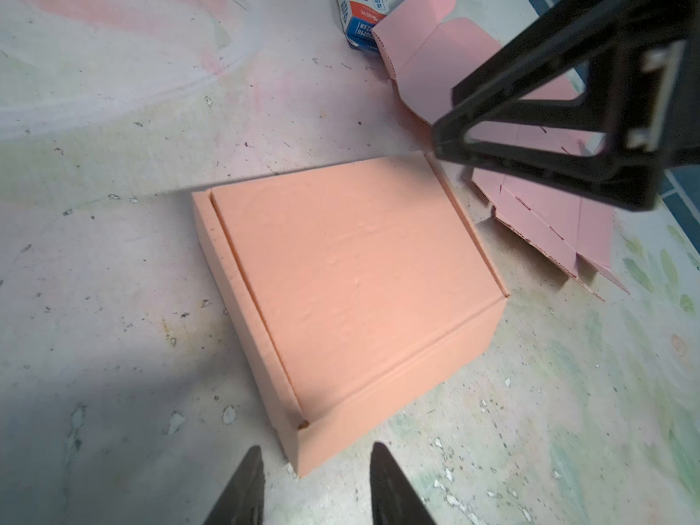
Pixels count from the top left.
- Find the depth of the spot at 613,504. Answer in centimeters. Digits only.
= 22.6
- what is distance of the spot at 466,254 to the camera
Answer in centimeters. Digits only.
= 18.3
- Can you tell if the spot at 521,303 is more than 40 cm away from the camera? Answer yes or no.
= no
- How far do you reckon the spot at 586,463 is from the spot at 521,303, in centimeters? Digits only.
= 11.5
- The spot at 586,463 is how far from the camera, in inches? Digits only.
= 9.0
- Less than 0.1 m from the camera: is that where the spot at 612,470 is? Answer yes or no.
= no
